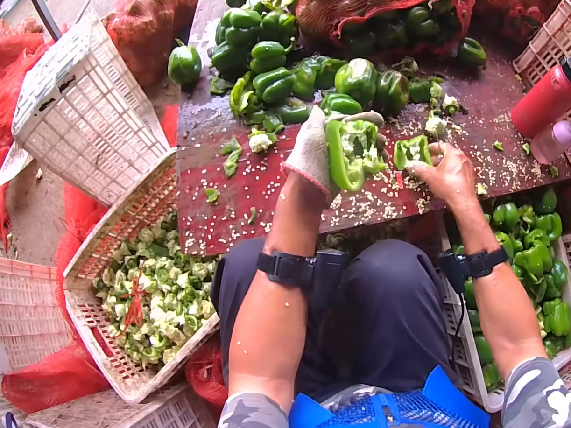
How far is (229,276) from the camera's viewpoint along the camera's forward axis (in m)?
0.39

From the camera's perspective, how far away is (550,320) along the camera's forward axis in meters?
0.43

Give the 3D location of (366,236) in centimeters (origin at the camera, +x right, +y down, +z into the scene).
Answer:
(22.8, 6.5, 79.3)

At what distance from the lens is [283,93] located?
509mm

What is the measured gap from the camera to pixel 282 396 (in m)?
0.30

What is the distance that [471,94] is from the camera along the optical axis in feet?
1.68

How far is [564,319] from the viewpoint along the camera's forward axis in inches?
15.65

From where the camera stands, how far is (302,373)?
0.42 meters

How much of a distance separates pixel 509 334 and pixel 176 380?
721 mm

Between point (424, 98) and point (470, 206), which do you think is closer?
point (470, 206)

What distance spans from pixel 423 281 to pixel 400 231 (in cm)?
45.2

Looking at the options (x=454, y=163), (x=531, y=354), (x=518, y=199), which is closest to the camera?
(x=531, y=354)

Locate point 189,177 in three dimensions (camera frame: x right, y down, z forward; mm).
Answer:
(-187, -66, 526)

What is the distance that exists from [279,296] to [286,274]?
28 mm

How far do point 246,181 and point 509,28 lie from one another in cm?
80.2

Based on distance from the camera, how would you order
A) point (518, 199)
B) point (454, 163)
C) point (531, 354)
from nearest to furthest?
point (531, 354) < point (454, 163) < point (518, 199)

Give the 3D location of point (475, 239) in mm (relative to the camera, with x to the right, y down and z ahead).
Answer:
(259, 37, 333)

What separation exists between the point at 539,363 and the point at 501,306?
103 millimetres

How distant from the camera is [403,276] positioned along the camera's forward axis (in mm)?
330

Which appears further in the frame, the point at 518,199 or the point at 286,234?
the point at 518,199

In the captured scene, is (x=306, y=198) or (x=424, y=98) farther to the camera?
(x=424, y=98)

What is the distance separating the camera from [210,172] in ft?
1.72

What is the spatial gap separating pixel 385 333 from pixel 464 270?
0.16 meters
